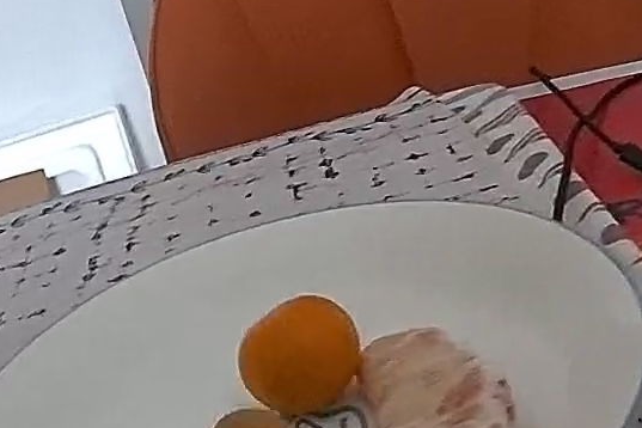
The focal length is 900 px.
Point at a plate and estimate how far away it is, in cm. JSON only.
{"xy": [121, 392], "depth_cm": 30.3}
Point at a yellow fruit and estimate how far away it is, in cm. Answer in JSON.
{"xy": [300, 354], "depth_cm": 25.9}
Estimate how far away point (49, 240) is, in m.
0.512
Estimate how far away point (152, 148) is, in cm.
180.1
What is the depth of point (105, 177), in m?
1.810
